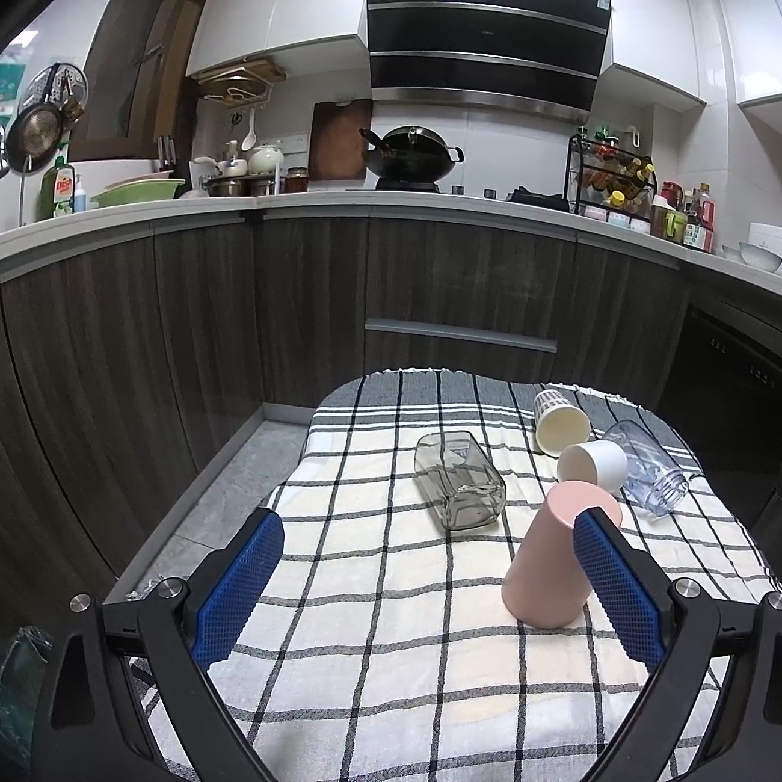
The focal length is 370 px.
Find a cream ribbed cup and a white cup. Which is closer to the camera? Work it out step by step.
Cream ribbed cup: pixel (559, 415), depth ≈ 45.1 cm
White cup: pixel (591, 464), depth ≈ 36.2 cm
Comparison: 36.2 < 45.1
Answer: white cup
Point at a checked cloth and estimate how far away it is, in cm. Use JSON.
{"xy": [372, 633], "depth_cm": 24.1}
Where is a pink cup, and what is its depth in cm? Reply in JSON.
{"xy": [555, 559], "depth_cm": 22.6}
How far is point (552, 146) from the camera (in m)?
1.206
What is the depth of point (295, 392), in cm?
125.9
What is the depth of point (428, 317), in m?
1.083
